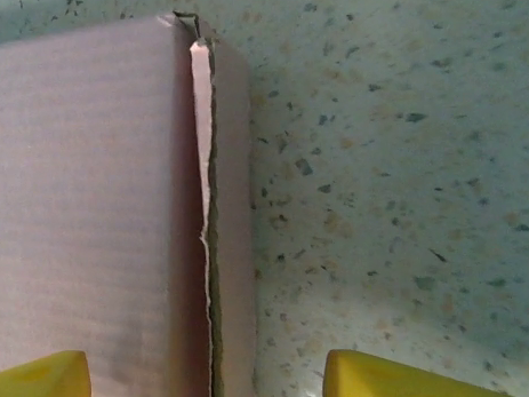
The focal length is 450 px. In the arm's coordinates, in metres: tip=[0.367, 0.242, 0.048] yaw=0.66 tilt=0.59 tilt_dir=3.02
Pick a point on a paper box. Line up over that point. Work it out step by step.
Paper box: at (41, 193)
Where the gripper would land: (222, 358)
Offset right in the picture ~ -0.043 m
Offset up in the picture ~ 0.037 m
Picture right, in the arm's axes = (cos(yaw), sin(yaw)) = (cos(0.66), sin(0.66)) = (0.790, 0.613)
Picture up, in the arm's axes = (-sin(yaw), cos(yaw)) = (-0.613, 0.790)
Move = offset right * picture right + offset up * picture up = -0.043 * (0.790, 0.613) + 0.037 * (-0.613, 0.790) = (-0.057, 0.003) m
Goal = tip + move = (0.367, 0.242) + (-0.057, 0.003) = (0.310, 0.245) m
Length of the move = sqrt((-0.057)**2 + 0.003**2) = 0.057 m
Already lined up (within 0.02 m)? 0.057 >= 0.02, so no
